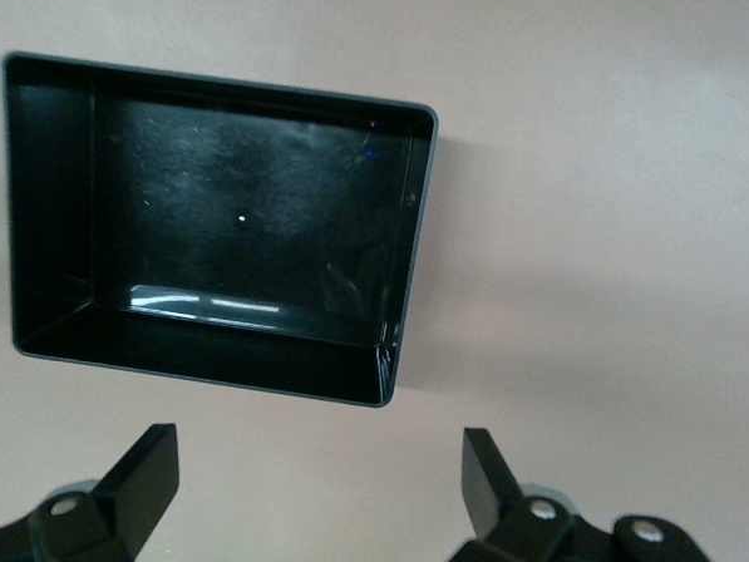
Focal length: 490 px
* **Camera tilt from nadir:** 15 degrees
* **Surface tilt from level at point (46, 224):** 87 degrees
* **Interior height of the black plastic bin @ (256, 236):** 4 inches
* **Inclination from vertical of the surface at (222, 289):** 89 degrees
